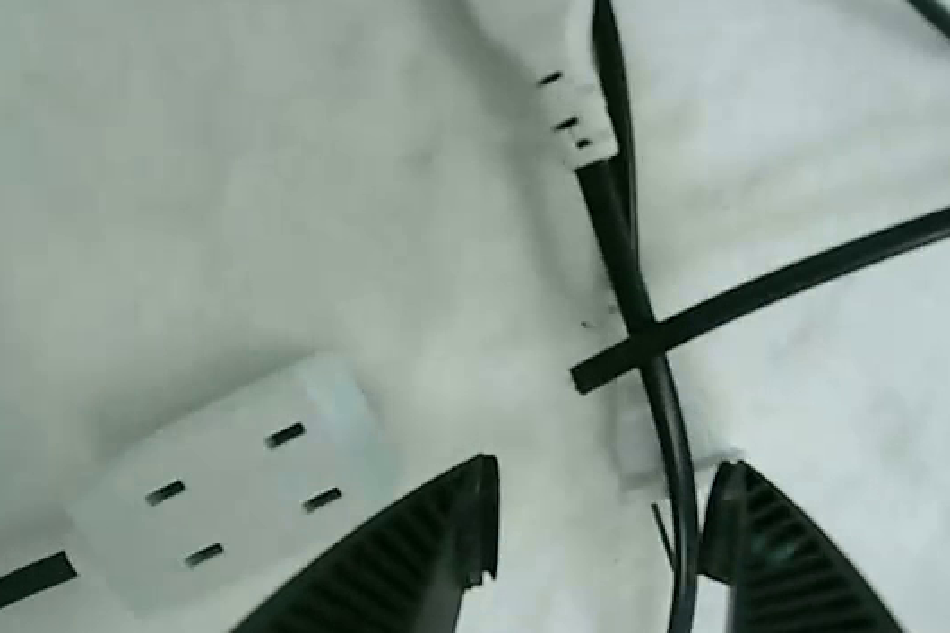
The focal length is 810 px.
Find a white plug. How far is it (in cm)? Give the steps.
Pixel: (271, 474)
Edge pixels: (79, 569), (376, 420)
Apparent size = √((376 - 79)² + (569 - 420)²) = 332 px
Physical size ≈ 6.1 cm
Depth = focal length × physical size / apparent size = 810 × 6.1 / 332 = 14.9 cm
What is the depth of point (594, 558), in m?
0.159
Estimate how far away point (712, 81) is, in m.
0.142
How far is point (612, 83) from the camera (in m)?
0.139
